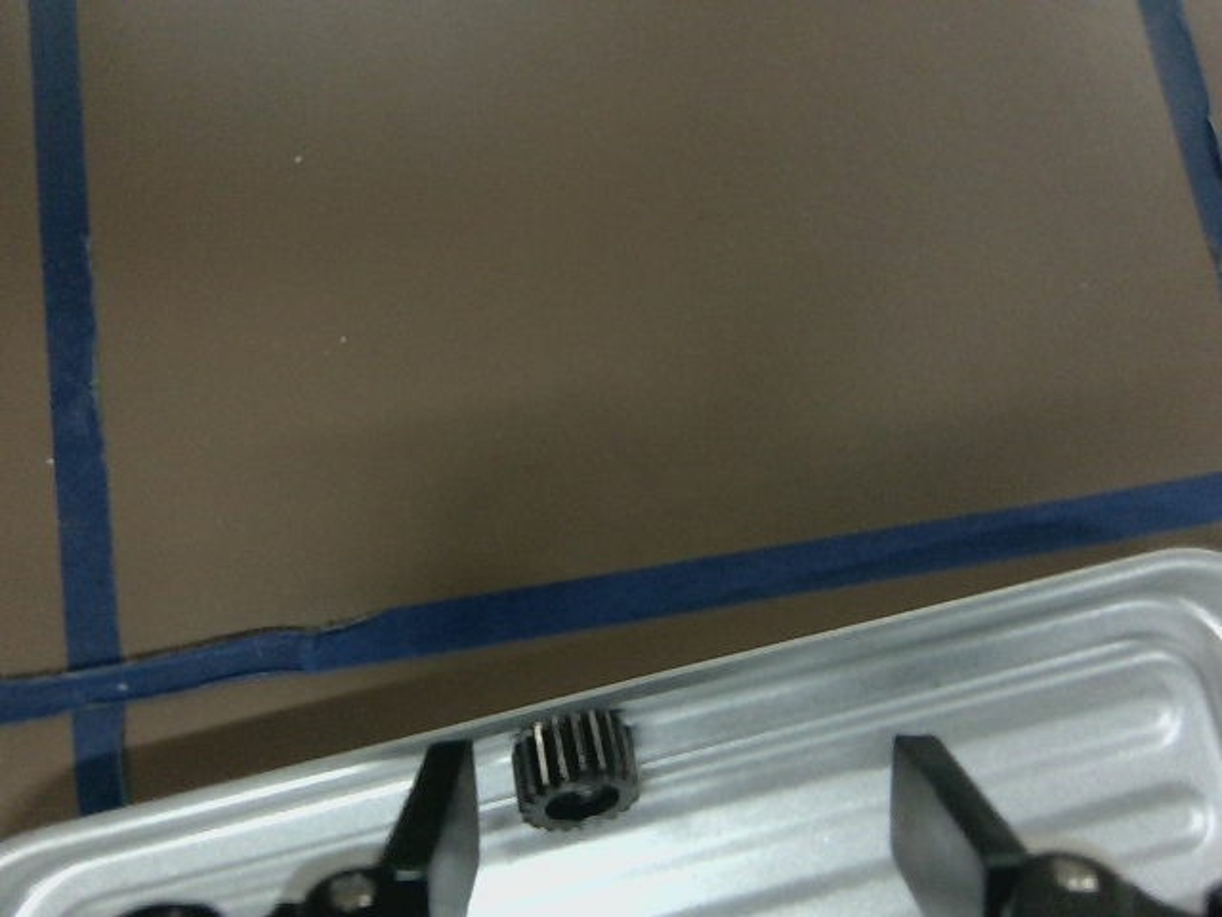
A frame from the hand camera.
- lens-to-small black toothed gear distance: 15.3 cm
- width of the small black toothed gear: 2.1 cm
